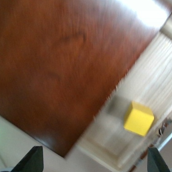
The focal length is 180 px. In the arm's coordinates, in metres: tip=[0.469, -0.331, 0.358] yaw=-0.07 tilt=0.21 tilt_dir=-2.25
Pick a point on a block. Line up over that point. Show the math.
Block: pixel (138, 118)
Spot straight below the gripper: (111, 96)
Gap right in the picture ~ 0.050 m
Gap up in the picture ~ -0.058 m
Picture right, in the arm's axes = (cos(yaw), sin(yaw)) = (cos(-0.07), sin(-0.07)) = (0.998, -0.070)
Picture up, in the arm's axes = (-sin(yaw), cos(yaw)) = (0.070, 0.998)
Move = gap right * picture right + gap up * picture up = 0.050 * (0.998, -0.070) + (-0.058) * (0.070, 0.998) = (0.046, -0.061) m
Target = tip + move = (0.469, -0.331) + (0.046, -0.061) = (0.515, -0.392) m
Length of the move = sqrt(0.046**2 + (-0.061)**2) = 0.076 m
Already lined up (within 0.02 m)? 0.076 >= 0.02, so no
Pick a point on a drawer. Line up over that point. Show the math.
Drawer: pixel (165, 72)
Spot straight below the gripper: (111, 96)
Gap right in the picture ~ 0.109 m
Gap up in the picture ~ 0.025 m
Picture right, in the arm's axes = (cos(yaw), sin(yaw)) = (cos(-0.07), sin(-0.07)) = (0.998, -0.070)
Picture up, in the arm's axes = (-sin(yaw), cos(yaw)) = (0.070, 0.998)
Move = gap right * picture right + gap up * picture up = 0.109 * (0.998, -0.070) + 0.025 * (0.070, 0.998) = (0.111, 0.017) m
Target = tip + move = (0.469, -0.331) + (0.111, 0.017) = (0.580, -0.314) m
Length of the move = sqrt(0.111**2 + 0.017**2) = 0.112 m
Already lined up (within 0.02 m)? 0.112 >= 0.02, so no
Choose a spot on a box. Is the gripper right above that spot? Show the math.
Box: pixel (59, 50)
Spot straight below the gripper: (111, 96)
Gap right in the picture ~ -0.089 m
Gap up in the picture ~ 0.081 m
Picture right, in the arm's axes = (cos(yaw), sin(yaw)) = (cos(-0.07), sin(-0.07)) = (0.998, -0.070)
Picture up, in the arm's axes = (-sin(yaw), cos(yaw)) = (0.070, 0.998)
Move = gap right * picture right + gap up * picture up = -0.089 * (0.998, -0.070) + 0.081 * (0.070, 0.998) = (-0.083, 0.087) m
Target = tip + move = (0.469, -0.331) + (-0.083, 0.087) = (0.386, -0.244) m
Length of the move = sqrt((-0.083)**2 + 0.087**2) = 0.120 m
Lined up (within 0.02 m)? 0.120 >= 0.02, so no
